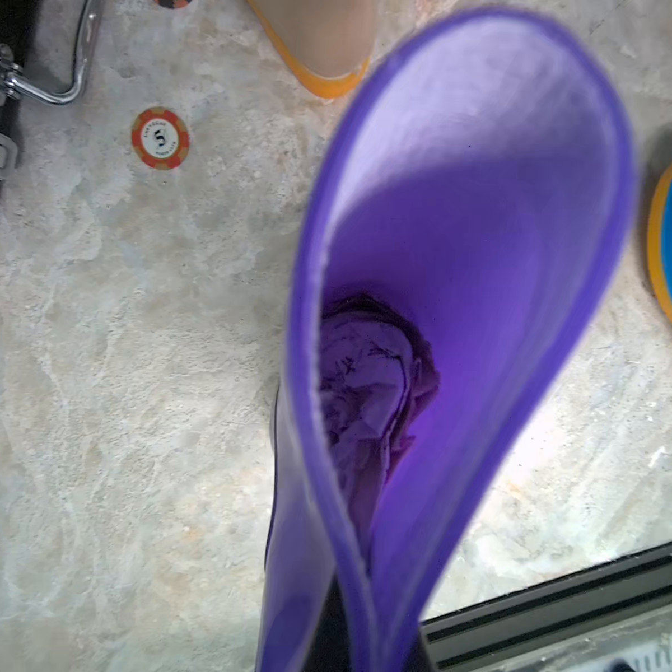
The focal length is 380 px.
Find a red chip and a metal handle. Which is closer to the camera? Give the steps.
Red chip: pixel (158, 129), depth: about 28.3 cm
Metal handle: pixel (9, 85), depth: about 24.6 cm
Comparison: 24.6 < 28.3
Closer: metal handle
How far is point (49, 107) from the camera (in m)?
0.275
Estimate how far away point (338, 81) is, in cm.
26.9
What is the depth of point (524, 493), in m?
0.349
